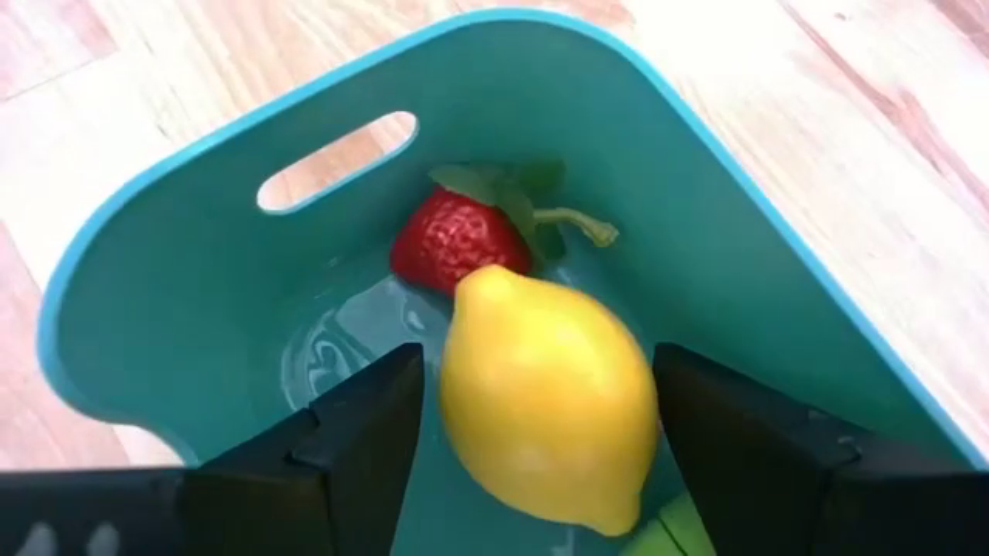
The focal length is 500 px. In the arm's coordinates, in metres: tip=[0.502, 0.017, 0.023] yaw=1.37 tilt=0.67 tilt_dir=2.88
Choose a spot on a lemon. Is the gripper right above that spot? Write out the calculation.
Lemon: at (544, 393)
Going straight down, the gripper lands at: (544, 370)
Gap right in the image ~ -0.003 m
Gap up in the image ~ -0.007 m
Image right, in the arm's axes = (cos(yaw), sin(yaw)) = (cos(1.37), sin(1.37)) = (0.199, 0.980)
Image up, in the arm's axes = (-sin(yaw), cos(yaw)) = (-0.980, 0.199)
Move = gap right * image right + gap up * image up = -0.003 * (0.199, 0.980) + (-0.007) * (-0.980, 0.199) = (0.006, -0.004) m
Target = tip + move = (0.502, 0.017) + (0.006, -0.004) = (0.508, 0.013) m
Length of the move = sqrt(0.006**2 + (-0.004)**2) = 0.007 m
Lined up (within 0.02 m)? 0.007 < 0.02, so yes
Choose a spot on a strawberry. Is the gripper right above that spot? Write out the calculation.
Strawberry: at (450, 240)
Going straight down, the gripper lands at: (544, 370)
Gap right in the image ~ -0.021 m
Gap up in the image ~ 0.030 m
Image right, in the arm's axes = (cos(yaw), sin(yaw)) = (cos(1.37), sin(1.37)) = (0.199, 0.980)
Image up, in the arm's axes = (-sin(yaw), cos(yaw)) = (-0.980, 0.199)
Move = gap right * image right + gap up * image up = -0.021 * (0.199, 0.980) + 0.030 * (-0.980, 0.199) = (-0.034, -0.015) m
Target = tip + move = (0.502, 0.017) + (-0.034, -0.015) = (0.468, 0.002) m
Length of the move = sqrt((-0.034)**2 + (-0.015)**2) = 0.037 m
Lined up (within 0.02 m)? 0.037 >= 0.02, so no
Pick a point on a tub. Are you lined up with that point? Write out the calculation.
Tub: at (170, 294)
Going straight down, the gripper lands at: (544, 370)
Gap right in the image ~ -0.070 m
Gap up in the image ~ 0.009 m
Image right, in the arm's axes = (cos(yaw), sin(yaw)) = (cos(1.37), sin(1.37)) = (0.199, 0.980)
Image up, in the arm's axes = (-sin(yaw), cos(yaw)) = (-0.980, 0.199)
Move = gap right * image right + gap up * image up = -0.070 * (0.199, 0.980) + 0.009 * (-0.980, 0.199) = (-0.023, -0.067) m
Target = tip + move = (0.502, 0.017) + (-0.023, -0.067) = (0.479, -0.050) m
Length of the move = sqrt((-0.023)**2 + (-0.067)**2) = 0.071 m
Lined up (within 0.02 m)? 0.071 >= 0.02, so no
